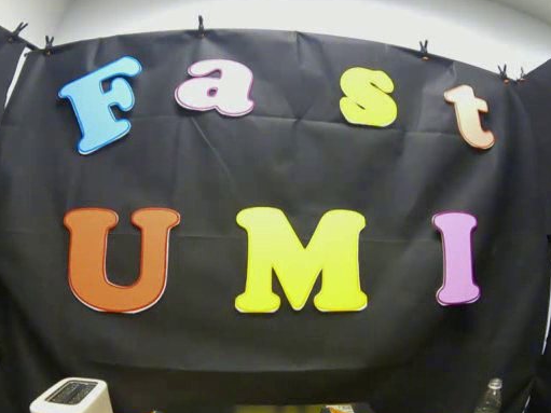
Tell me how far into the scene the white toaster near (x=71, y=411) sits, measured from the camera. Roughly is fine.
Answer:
I'd estimate 41 cm.
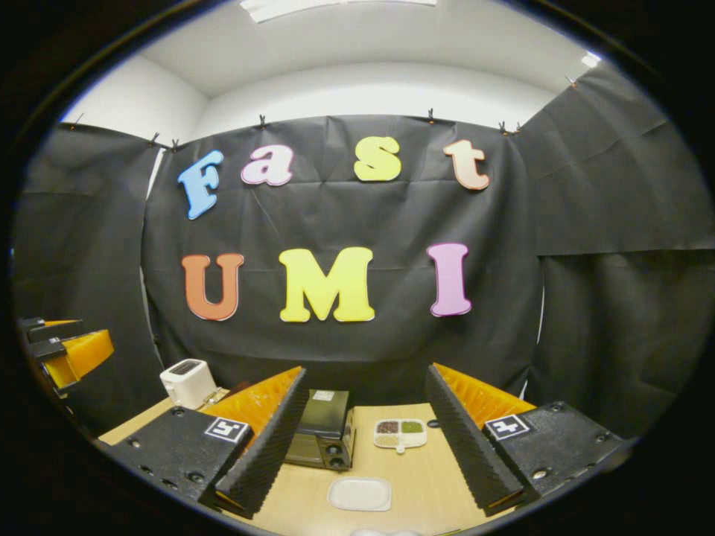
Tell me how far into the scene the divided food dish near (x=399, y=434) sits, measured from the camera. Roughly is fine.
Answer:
I'd estimate 55 cm.
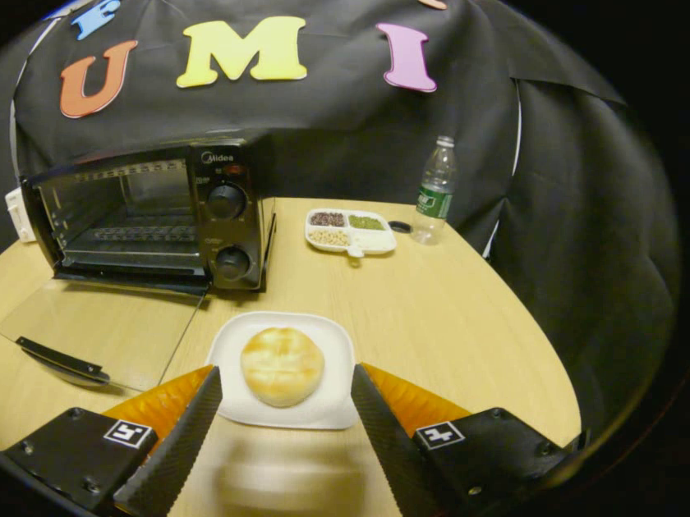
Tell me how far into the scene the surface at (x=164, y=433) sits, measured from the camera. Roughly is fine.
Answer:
I'd estimate 6 cm.
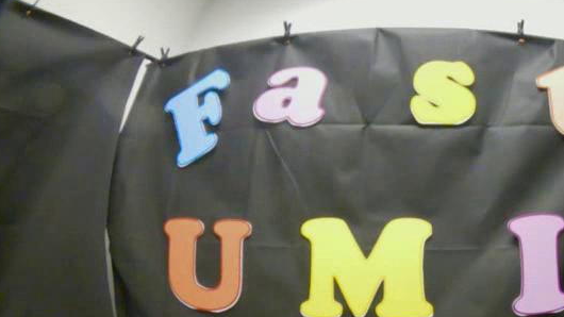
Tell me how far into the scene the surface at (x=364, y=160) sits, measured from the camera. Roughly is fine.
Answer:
I'd estimate 96 cm.
